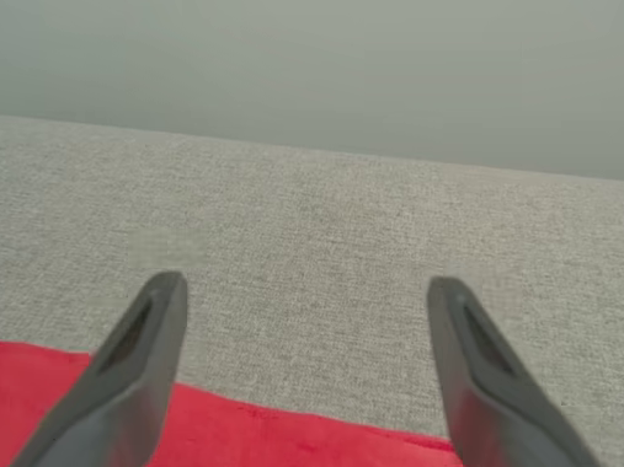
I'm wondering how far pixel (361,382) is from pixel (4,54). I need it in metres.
approx. 0.486 metres
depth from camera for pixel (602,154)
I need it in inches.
approx. 18.4 inches
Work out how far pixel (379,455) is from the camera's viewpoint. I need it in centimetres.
approx. 17.1 centimetres
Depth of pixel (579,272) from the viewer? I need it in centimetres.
approx. 23.8 centimetres
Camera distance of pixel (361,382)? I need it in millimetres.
approx. 191 millimetres
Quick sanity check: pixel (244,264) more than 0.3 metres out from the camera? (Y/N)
N
